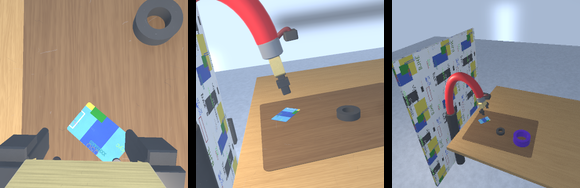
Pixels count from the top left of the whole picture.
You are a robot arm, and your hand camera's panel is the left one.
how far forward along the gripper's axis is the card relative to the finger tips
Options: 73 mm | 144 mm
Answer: 73 mm
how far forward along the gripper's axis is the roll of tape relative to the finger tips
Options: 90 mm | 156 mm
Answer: 90 mm
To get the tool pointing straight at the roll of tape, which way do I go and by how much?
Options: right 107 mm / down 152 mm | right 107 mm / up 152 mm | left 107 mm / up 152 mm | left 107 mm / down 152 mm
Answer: right 107 mm / up 152 mm
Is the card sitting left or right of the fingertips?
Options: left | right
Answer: right
